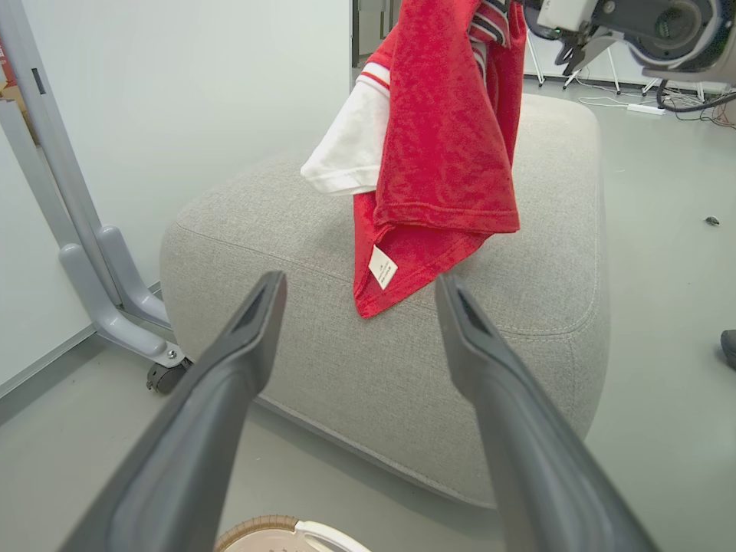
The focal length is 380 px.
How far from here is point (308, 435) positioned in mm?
592

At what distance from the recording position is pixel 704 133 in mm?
2179

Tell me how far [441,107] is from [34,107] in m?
0.586

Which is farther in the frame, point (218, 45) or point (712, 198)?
point (712, 198)

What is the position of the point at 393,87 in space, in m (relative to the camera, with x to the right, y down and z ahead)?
(0.021, -0.152, 0.300)

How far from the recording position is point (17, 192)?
19.81 inches

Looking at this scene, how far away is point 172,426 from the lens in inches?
2.51

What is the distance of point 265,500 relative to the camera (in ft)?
1.681

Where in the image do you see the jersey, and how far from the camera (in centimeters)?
(448,130), 30.1 centimeters

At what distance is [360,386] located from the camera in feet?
1.298

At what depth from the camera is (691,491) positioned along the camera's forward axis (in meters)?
0.544

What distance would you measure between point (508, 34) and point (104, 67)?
2.030ft

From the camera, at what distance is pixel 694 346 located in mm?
786

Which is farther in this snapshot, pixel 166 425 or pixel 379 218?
pixel 379 218

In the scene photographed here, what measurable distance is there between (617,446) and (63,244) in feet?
3.102

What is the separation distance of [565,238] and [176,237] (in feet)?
1.530

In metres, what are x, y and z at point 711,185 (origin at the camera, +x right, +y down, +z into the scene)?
(1.381, -0.365, 1.512)

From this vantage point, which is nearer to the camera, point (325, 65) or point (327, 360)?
point (327, 360)
